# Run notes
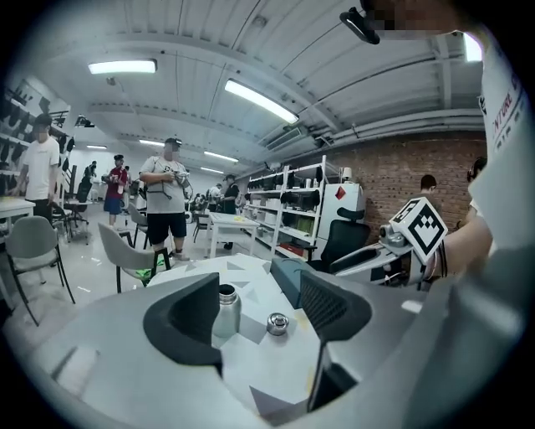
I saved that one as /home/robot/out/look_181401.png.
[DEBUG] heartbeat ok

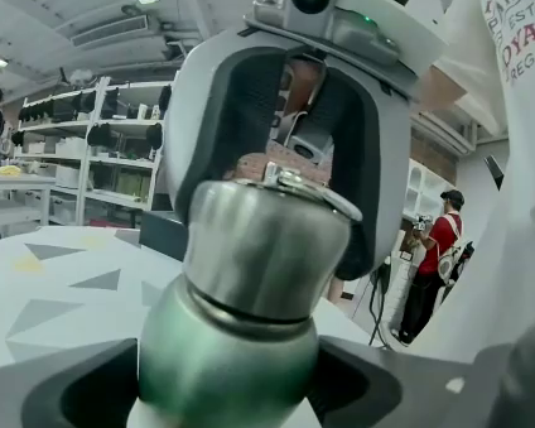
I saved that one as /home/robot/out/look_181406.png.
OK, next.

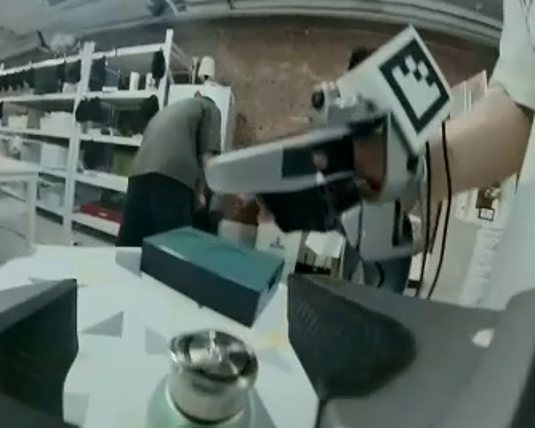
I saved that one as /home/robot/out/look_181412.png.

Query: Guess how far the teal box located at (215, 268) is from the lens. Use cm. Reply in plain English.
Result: I'd estimate 39 centimetres.
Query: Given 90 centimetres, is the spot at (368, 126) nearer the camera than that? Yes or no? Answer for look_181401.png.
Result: No.
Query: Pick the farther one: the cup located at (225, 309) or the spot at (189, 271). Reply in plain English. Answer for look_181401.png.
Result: The spot at (189, 271) is further.
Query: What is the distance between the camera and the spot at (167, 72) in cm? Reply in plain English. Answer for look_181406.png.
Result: It's 220 centimetres away.
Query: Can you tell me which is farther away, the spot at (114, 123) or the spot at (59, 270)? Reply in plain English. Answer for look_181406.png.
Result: The spot at (114, 123) is the more distant one.
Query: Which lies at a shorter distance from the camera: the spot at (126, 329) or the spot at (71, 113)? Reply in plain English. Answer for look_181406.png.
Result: The spot at (126, 329) is in front.
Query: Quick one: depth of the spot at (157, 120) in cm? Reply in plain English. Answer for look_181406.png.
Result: 161 centimetres or so.
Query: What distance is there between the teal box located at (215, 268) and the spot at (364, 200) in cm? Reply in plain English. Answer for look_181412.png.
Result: About 28 centimetres.
